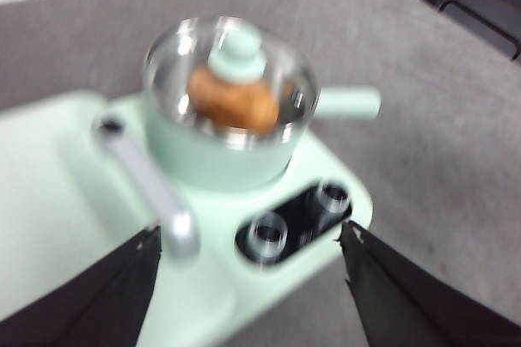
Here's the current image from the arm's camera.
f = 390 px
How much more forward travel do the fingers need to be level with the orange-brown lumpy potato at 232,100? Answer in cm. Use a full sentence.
The fingertips would come level with the orange-brown lumpy potato at 232,100 after a forward move of 24 centimetres.

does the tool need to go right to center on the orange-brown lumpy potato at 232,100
No.

